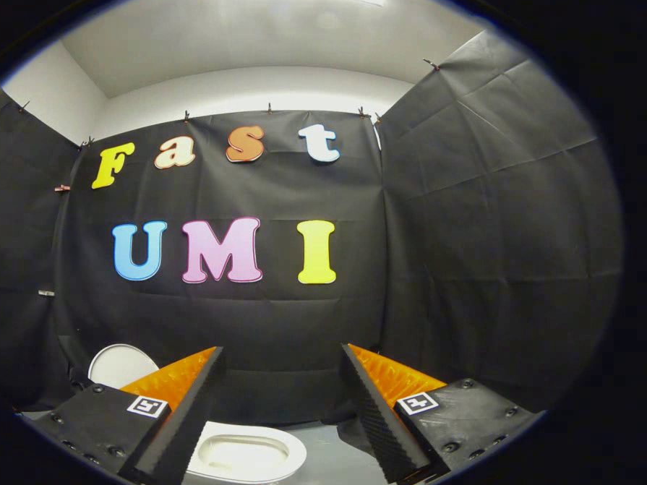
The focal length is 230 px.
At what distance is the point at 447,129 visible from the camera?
0.666 metres

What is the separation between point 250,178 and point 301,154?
302 millimetres

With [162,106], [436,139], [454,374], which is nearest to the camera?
[454,374]

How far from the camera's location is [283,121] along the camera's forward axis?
1.145 metres

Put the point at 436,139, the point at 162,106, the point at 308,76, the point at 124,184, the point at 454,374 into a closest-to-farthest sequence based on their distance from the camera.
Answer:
the point at 454,374, the point at 436,139, the point at 124,184, the point at 162,106, the point at 308,76

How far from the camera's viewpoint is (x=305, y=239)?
1.036m

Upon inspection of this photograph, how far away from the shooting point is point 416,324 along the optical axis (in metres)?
0.824

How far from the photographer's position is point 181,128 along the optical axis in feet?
3.330

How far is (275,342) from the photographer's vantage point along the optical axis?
3.106 ft

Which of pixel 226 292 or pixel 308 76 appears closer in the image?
pixel 226 292

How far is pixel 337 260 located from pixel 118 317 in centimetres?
119.3

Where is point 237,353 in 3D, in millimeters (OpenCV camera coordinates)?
(-377, 592, 908)

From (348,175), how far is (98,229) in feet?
4.580

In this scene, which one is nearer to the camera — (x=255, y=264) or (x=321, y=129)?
(x=255, y=264)

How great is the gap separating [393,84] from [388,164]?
1478 millimetres

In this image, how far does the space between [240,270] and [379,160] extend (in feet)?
3.160

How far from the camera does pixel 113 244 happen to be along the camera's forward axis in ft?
2.722

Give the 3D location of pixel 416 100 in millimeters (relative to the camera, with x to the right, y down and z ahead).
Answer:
(464, -735, 808)

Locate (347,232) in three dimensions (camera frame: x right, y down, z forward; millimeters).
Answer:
(111, -53, 1076)

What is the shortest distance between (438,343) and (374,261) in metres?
0.537

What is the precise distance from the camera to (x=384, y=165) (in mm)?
1166

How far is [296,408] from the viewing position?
92.1cm

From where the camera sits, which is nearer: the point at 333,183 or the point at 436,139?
the point at 436,139
